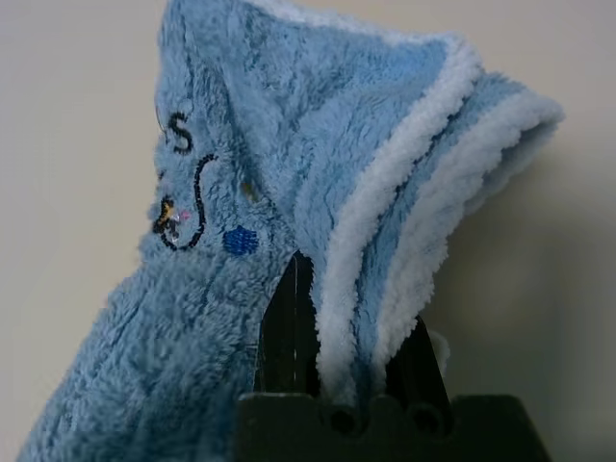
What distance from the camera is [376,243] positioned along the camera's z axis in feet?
0.293

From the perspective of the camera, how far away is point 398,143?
0.278ft

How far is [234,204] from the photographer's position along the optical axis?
0.121 meters

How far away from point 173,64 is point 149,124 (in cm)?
6.2

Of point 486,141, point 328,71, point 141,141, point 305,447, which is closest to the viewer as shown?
point 305,447

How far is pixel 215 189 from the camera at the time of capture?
12.1 cm

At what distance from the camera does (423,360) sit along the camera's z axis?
0.080 metres

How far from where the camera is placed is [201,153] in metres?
0.122

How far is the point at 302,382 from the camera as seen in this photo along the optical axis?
0.077 metres

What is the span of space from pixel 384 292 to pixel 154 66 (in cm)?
16.9

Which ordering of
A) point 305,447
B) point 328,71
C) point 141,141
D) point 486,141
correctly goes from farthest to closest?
point 141,141, point 328,71, point 486,141, point 305,447

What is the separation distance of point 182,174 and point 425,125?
0.078m

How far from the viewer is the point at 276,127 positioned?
0.115 metres

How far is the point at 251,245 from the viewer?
0.119 meters

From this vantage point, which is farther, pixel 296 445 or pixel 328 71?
pixel 328 71

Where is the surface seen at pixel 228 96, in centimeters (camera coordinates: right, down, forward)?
(-2.4, -4.3, 12.2)

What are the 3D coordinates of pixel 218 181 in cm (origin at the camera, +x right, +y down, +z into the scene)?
(-2.7, -1.6, 12.1)

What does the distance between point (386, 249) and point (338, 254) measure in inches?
0.44

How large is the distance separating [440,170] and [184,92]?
0.280ft

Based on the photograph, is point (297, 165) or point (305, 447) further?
point (297, 165)

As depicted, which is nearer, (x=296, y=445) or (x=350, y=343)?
(x=296, y=445)

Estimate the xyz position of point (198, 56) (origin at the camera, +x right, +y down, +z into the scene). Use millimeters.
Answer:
(-34, -57, 123)
